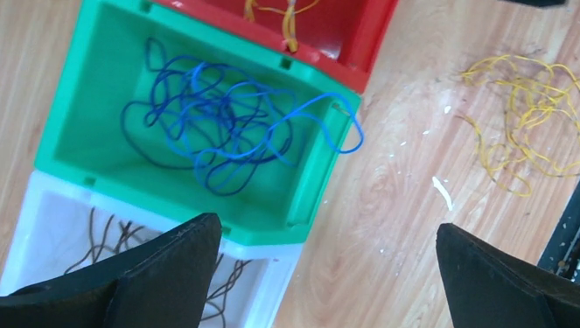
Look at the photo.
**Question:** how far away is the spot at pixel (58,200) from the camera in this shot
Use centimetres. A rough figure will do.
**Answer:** 26

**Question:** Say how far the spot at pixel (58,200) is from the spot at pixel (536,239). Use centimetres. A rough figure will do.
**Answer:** 38

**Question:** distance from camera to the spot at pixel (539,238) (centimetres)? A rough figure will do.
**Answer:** 32

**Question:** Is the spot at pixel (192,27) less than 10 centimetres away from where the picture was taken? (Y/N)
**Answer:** N

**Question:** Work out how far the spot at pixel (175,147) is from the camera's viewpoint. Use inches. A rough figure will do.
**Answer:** 13

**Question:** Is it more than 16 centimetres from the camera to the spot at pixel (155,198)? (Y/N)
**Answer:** Y

